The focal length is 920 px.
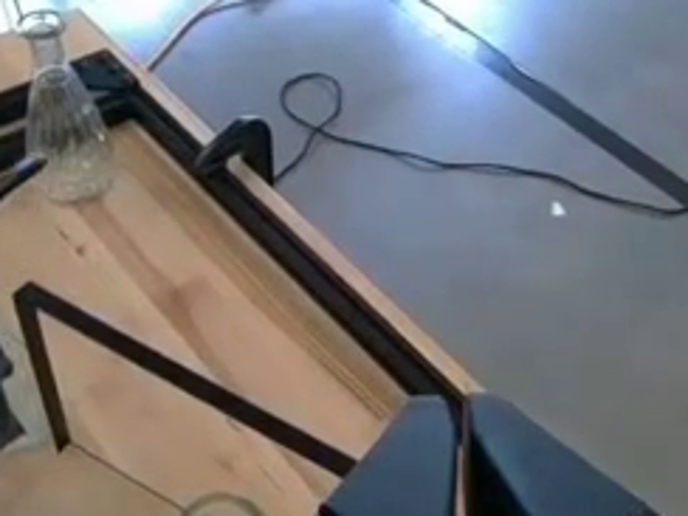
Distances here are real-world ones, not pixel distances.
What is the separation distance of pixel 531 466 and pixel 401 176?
202.0cm

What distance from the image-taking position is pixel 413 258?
1.907m

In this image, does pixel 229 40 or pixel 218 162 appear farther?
pixel 229 40

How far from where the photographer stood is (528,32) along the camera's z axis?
2.536m

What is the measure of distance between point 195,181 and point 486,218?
1311mm

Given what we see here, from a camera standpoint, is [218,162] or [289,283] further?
[218,162]

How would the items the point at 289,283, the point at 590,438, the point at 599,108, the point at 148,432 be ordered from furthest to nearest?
the point at 599,108, the point at 590,438, the point at 289,283, the point at 148,432

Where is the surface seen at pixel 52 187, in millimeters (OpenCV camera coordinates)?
(-235, -57, 749)

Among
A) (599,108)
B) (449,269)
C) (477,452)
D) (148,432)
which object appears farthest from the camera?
(599,108)

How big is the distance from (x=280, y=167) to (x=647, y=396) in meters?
0.941

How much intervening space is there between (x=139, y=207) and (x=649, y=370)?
4.130 feet

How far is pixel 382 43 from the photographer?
2.473m

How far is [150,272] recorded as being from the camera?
695 mm

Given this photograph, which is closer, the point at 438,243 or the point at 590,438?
the point at 590,438

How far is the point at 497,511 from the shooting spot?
0.081 meters

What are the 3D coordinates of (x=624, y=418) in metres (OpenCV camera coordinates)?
(0.513, 0.293, 1.646)

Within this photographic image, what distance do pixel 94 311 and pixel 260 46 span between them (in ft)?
6.140

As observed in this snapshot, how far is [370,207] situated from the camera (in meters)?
2.014

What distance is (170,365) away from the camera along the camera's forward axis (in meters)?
0.416

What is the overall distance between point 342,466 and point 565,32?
2.351 metres

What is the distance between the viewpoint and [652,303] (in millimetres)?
1845

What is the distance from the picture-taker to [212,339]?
25.69 inches

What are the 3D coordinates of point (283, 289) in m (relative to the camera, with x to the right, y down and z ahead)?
(-0.045, 0.024, 0.689)
